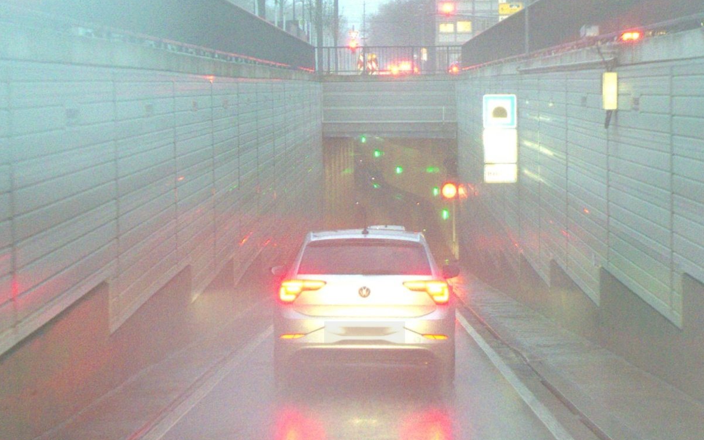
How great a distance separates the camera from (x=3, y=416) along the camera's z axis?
1172 centimetres

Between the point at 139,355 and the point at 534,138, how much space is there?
20.1 m

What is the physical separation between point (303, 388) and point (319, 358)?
1.05 feet

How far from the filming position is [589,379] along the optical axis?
3699cm

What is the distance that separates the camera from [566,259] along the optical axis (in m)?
30.3

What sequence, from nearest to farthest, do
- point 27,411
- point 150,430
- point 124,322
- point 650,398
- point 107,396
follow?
point 27,411 → point 150,430 → point 107,396 → point 124,322 → point 650,398

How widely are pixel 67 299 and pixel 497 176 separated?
2360cm

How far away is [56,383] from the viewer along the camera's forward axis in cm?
1337

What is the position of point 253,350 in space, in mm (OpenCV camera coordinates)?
(-859, 1138, 17656)

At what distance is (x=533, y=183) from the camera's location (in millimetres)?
37218

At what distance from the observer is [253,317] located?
58.1 ft

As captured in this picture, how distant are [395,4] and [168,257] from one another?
1758 cm

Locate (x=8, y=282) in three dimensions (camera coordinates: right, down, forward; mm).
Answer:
(-2039, 367, 11982)

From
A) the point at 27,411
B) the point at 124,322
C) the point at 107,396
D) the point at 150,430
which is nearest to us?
the point at 27,411

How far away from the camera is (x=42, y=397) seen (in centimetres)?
1297

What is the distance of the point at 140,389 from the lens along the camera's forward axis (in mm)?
16894

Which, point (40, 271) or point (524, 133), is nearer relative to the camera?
point (40, 271)

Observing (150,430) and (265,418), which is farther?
(265,418)

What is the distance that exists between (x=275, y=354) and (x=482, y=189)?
788 inches

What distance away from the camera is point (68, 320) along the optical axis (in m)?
14.3

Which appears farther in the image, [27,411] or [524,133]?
[524,133]

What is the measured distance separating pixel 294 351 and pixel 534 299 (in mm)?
19901

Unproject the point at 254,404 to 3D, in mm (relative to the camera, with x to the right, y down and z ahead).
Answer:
(-861, 1614, 17722)
